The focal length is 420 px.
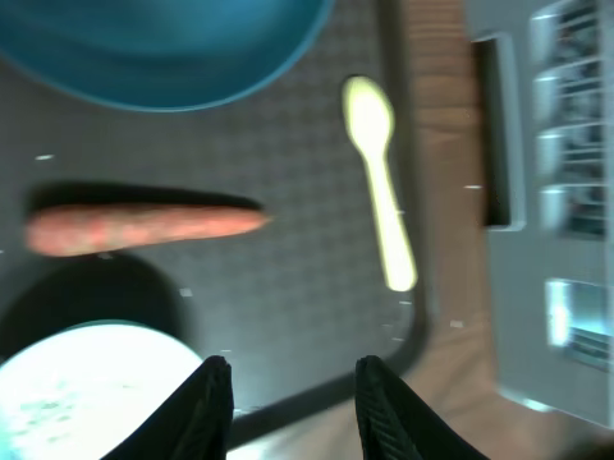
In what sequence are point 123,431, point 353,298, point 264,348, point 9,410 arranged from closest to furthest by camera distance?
point 9,410
point 123,431
point 264,348
point 353,298

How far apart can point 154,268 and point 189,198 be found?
0.157 feet

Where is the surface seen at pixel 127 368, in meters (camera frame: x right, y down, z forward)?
(-0.104, 0.080, 0.235)

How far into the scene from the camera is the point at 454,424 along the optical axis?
372 millimetres

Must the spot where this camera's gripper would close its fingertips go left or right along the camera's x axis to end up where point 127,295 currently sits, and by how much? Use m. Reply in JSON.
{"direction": "left", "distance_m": 0.102}

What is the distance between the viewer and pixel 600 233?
0.28 meters

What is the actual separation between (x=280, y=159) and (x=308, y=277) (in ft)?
0.28

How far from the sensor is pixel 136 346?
8.78 inches

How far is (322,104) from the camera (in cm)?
28.6

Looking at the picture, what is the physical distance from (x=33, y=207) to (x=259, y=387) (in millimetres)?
180

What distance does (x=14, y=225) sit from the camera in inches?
8.43

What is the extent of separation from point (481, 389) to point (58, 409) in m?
0.34

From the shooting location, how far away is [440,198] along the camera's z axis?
0.34 meters

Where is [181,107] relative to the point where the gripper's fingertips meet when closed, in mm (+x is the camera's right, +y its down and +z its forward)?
(-57, -94, 106)

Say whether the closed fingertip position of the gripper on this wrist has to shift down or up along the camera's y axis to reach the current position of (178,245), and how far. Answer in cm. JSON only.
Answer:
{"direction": "up", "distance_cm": 2.4}

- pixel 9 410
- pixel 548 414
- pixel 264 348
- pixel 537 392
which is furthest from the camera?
pixel 548 414

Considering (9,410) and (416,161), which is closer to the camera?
(9,410)

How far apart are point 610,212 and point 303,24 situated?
0.23 meters

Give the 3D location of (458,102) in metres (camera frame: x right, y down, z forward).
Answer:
(0.122, -0.103, 0.340)

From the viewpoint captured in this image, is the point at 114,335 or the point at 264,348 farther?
the point at 264,348

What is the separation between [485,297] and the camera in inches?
14.67

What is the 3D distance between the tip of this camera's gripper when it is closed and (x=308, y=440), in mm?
247

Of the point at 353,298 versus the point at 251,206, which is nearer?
the point at 251,206

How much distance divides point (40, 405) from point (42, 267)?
0.245 ft

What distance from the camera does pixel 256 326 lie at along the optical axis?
0.919ft

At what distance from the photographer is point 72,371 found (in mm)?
222

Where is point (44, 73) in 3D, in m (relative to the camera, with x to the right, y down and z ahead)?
(-0.118, -0.070, 0.180)
